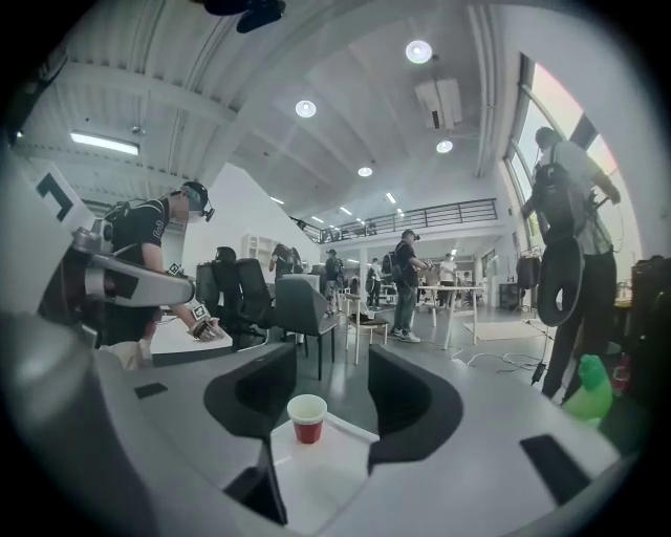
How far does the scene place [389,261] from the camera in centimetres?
212.1

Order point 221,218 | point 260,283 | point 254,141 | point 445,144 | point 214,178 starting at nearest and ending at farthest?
point 260,283 → point 214,178 → point 221,218 → point 445,144 → point 254,141

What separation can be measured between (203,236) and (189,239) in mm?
364

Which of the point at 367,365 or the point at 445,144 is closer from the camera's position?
the point at 367,365

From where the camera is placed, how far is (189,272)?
6.849 ft

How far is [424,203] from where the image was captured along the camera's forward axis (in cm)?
518.0

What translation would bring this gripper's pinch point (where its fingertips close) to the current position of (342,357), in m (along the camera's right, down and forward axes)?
(0.090, 0.929, 1.434)

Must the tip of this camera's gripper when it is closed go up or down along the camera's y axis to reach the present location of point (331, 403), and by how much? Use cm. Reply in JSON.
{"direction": "down", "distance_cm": 84.8}

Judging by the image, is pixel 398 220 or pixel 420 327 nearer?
pixel 420 327

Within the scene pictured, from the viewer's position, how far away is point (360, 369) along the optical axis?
1280 mm

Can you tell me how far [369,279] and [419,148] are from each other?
15.737 ft

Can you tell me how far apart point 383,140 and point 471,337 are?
597.5cm

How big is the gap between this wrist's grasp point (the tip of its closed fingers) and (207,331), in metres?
0.869

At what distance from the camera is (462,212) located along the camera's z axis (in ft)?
13.814

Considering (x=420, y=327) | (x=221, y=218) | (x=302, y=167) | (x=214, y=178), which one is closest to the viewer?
(x=214, y=178)

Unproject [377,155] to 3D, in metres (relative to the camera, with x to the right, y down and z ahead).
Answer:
(1.614, -4.053, 5.086)

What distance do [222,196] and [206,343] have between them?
11.358 ft

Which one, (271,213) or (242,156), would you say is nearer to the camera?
(271,213)

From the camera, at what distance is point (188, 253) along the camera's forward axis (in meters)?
2.084

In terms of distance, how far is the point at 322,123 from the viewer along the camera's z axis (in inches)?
163.30

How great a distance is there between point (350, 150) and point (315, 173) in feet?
6.011

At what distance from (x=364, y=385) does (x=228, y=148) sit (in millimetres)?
2822

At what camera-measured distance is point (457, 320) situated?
9.142 ft

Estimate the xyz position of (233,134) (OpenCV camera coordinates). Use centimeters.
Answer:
(-112.4, -144.7, 127.7)

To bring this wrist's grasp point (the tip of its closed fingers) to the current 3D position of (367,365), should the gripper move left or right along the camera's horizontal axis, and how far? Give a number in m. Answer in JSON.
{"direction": "right", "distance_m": 0.324}

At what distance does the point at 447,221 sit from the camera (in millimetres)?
4543

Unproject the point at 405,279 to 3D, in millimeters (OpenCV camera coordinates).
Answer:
(908, 189, 1926)
